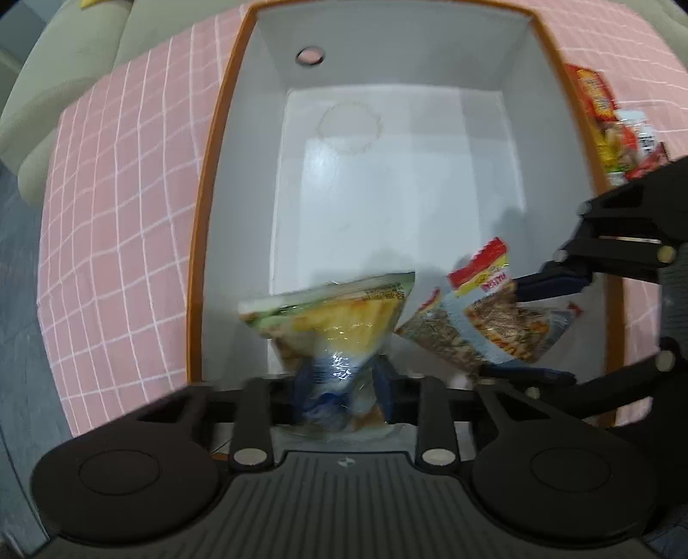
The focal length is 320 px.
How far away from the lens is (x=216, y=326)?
0.516 ft

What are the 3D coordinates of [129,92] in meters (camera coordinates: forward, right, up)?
(0.297, -0.290, 0.262)

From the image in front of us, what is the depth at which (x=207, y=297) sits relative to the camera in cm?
14.8

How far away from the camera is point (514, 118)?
230 millimetres

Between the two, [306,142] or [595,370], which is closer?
[595,370]

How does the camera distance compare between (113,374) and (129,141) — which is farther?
(129,141)

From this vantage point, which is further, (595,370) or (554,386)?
(595,370)

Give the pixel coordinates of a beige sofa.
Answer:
[64, 64]

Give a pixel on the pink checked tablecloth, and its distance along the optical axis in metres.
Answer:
(115, 214), 0.272 metres

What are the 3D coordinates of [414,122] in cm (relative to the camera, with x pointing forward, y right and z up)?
(25.2, 6.0, 14.6)

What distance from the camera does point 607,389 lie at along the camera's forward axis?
78 mm

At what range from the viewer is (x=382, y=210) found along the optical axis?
0.813ft

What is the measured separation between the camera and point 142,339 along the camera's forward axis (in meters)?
0.255

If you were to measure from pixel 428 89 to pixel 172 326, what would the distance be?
0.318 metres

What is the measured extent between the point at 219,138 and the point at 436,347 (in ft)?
0.530

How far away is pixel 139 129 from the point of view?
28.3 cm

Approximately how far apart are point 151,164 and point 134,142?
2.16 inches

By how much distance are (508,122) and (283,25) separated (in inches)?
8.37

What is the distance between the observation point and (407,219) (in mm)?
245
